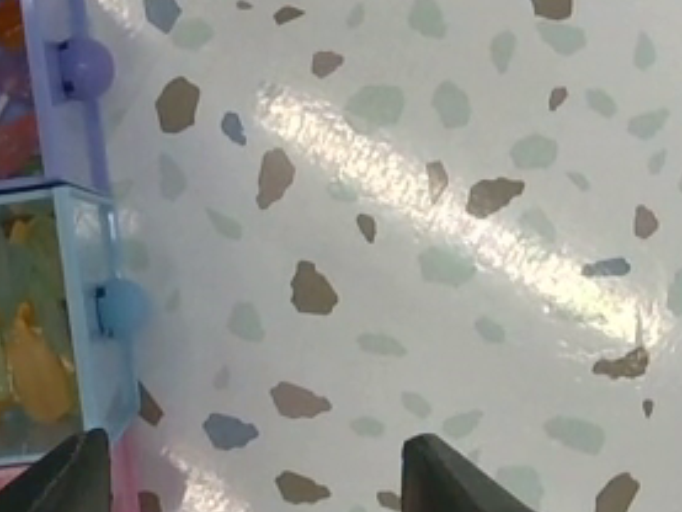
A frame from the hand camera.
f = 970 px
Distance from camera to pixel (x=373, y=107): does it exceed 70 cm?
No.
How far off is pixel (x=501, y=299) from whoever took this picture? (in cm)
33.8 cm.
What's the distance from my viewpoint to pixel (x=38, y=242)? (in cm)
31.6 cm.
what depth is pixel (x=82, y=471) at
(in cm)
12.2 cm.
